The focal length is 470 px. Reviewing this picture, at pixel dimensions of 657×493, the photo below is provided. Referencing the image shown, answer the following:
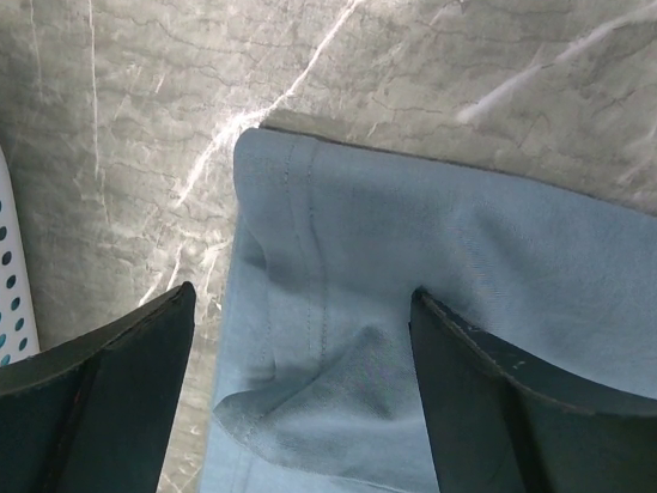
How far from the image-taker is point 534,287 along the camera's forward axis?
14.5cm

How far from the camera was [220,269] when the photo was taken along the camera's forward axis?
0.592 feet

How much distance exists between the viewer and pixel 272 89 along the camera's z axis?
0.145 meters

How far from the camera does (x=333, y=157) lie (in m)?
0.143

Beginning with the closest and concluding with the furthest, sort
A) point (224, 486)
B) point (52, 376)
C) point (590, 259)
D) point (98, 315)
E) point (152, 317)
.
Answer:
point (52, 376)
point (152, 317)
point (590, 259)
point (98, 315)
point (224, 486)

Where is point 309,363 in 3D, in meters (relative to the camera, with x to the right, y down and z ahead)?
(-0.007, 0.044, 0.176)

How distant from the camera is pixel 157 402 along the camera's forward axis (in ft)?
0.382

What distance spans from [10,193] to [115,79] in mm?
65

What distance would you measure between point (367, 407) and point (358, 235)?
66 millimetres

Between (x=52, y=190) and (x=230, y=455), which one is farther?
(x=230, y=455)

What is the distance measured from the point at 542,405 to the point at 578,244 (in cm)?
9.0

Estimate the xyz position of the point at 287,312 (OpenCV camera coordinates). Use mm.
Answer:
(-15, 24, 170)

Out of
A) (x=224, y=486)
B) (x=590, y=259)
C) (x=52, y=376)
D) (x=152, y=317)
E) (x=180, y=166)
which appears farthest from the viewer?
(x=224, y=486)

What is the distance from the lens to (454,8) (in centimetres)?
12.4

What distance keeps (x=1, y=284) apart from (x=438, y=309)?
0.167 metres

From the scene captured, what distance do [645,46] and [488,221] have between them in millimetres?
58

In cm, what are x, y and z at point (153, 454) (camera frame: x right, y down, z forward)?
(-4.3, 5.1, 11.5)

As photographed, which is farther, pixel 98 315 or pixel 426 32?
pixel 98 315

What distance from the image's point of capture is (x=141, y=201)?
176 mm

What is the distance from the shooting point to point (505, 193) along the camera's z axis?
13.5cm

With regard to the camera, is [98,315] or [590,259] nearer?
[590,259]

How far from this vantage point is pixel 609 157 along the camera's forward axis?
130 millimetres

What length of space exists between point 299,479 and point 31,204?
0.169m
